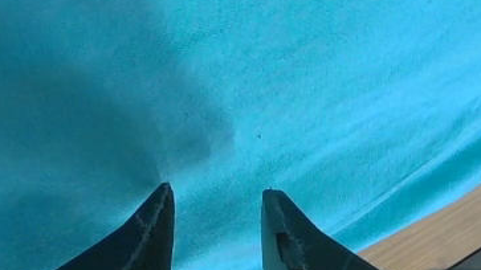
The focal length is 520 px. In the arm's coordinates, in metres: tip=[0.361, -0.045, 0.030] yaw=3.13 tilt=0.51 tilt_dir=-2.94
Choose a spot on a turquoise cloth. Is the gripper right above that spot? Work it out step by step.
Turquoise cloth: at (355, 41)
Spot straight below the gripper: (200, 166)
Gap right in the picture ≈ 0.052 m
Gap up in the picture ≈ 0.029 m
Picture right, in the arm's axes = (cos(yaw), sin(yaw)) = (cos(3.13), sin(3.13)) = (-1.000, 0.012)
Picture up, in the arm's axes = (-sin(yaw), cos(yaw)) = (-0.012, -1.000)
Move = gap right · picture right + gap up · picture up = 0.052 · (-1.000, 0.012) + 0.029 · (-0.012, -1.000) = (-0.052, -0.028) m
New position = tip + move = (0.361, -0.045) + (-0.052, -0.028) = (0.309, -0.073) m
Length of the move = √((-0.052)² + (-0.028)²) = 0.059 m
Lined up (within 0.02 m)? 0.059 ≥ 0.02, so no
